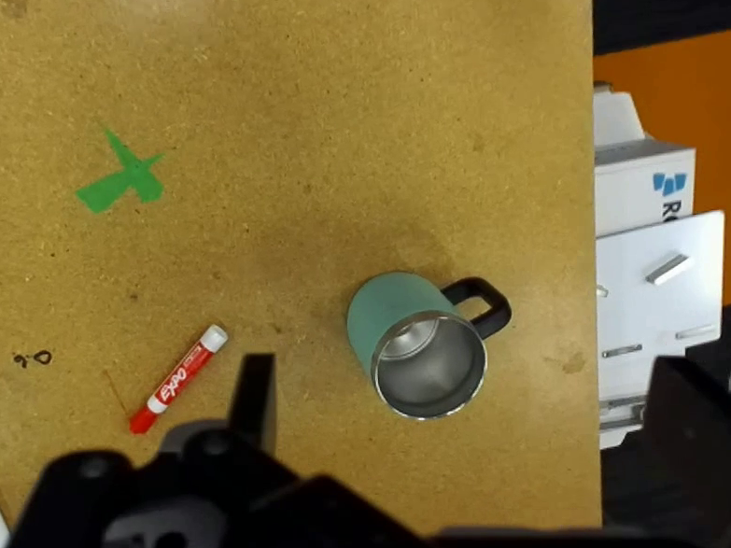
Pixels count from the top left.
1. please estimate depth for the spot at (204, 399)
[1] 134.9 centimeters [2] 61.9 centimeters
[2] 61.9 centimeters
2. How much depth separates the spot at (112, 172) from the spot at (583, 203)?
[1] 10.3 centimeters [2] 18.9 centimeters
[1] 10.3 centimeters
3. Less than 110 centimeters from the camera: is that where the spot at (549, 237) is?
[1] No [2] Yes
[2] Yes
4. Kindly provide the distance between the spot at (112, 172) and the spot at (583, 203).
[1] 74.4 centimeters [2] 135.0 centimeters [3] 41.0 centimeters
[3] 41.0 centimeters
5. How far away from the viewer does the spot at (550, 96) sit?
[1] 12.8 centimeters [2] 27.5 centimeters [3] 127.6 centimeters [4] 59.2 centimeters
[4] 59.2 centimeters
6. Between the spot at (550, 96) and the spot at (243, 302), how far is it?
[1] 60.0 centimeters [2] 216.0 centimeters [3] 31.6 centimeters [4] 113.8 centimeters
[3] 31.6 centimeters
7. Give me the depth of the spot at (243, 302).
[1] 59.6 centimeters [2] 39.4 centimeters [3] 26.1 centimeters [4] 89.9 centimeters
[1] 59.6 centimeters
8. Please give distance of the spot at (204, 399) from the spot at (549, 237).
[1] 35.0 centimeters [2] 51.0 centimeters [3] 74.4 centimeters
[1] 35.0 centimeters
